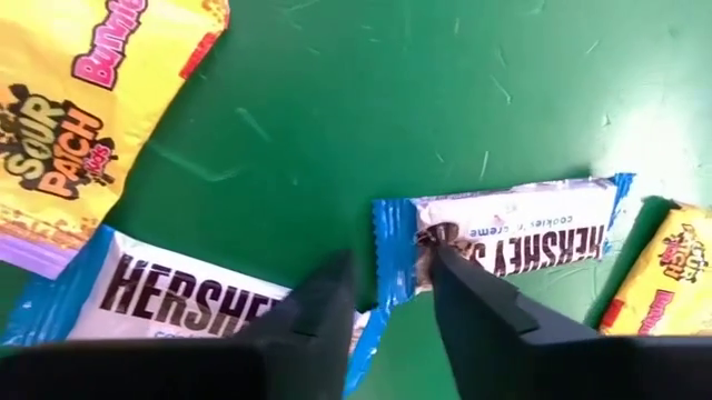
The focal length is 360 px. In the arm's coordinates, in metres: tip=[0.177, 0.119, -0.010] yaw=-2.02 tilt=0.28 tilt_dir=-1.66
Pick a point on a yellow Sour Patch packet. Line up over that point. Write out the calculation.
Yellow Sour Patch packet: pixel (78, 123)
Going straight down, the gripper lands at: (395, 262)
Gap right in the picture ≈ -0.070 m
Gap up in the picture ≈ 0.043 m
Picture right, in the arm's axes = (cos(yaw), sin(yaw)) = (cos(-2.02), sin(-2.02)) = (-0.434, -0.901)
Picture up, in the arm's axes = (-sin(yaw), cos(yaw)) = (0.901, -0.434)
Move = gap right × picture right + gap up × picture up = -0.070 × (-0.434, -0.901) + 0.043 × (0.901, -0.434) = (0.069, 0.044) m
New position = tip + move = (0.177, 0.119) + (0.069, 0.044) = (0.246, 0.163) m
Length of the move = √(0.069² + 0.044²) = 0.082 m
Lined up before moving (within 0.02 m)? 0.082 ≥ 0.02, so no
